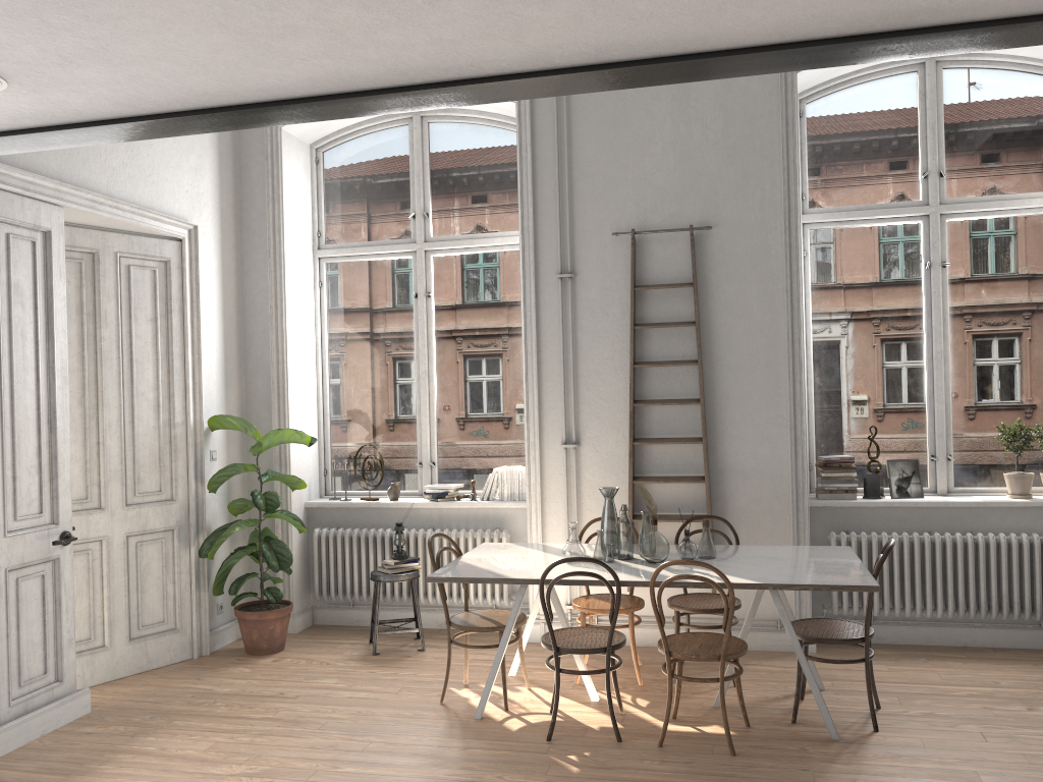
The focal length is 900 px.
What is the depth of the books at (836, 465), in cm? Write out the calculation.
Edges: (816, 463), (856, 465)
Actual span ≈ 27.2 cm
Apparent span = √((856 - 816)² + (465 - 463)²) = 40 px
Distance = focal length · actual span / apparent span = 900 · 27.2 / 40 = 612.0 cm
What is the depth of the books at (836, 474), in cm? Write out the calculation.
Edges: (819, 474), (857, 475)
Actual span ≈ 25.9 cm
Apparent span = √((857 - 819)² + (475 - 474)²) = 38 px
Distance = focal length · actual span / apparent span = 900 · 25.9 / 38 = 613.4 cm
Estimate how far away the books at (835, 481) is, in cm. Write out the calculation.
Edges: (818, 482), (858, 481)
Actual span ≈ 27.2 cm
Apparent span = √((858 - 818)² + (482 - 481)²) = 40 px
Distance = focal length · actual span / apparent span = 900 · 27.2 / 40 = 612.0 cm
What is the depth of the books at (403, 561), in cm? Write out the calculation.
Edges: (382, 562), (419, 560)
Actual span ≈ 25.8 cm
Apparent span = √((419 - 382)² + (562 - 560)²) = 37 px
Distance = focal length · actual span / apparent span = 900 · 25.8 / 37 = 627.6 cm
